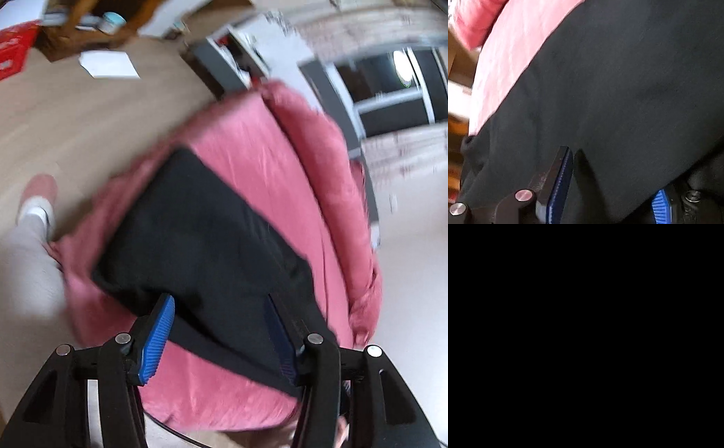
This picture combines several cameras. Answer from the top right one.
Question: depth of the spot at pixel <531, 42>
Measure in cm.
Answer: about 30.8cm

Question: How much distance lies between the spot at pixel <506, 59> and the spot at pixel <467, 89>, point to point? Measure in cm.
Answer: about 145.7cm

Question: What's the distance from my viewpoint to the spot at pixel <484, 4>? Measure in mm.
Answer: about 597mm

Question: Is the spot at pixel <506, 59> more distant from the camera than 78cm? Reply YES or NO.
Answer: NO

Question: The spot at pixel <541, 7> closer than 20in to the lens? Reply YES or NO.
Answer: YES

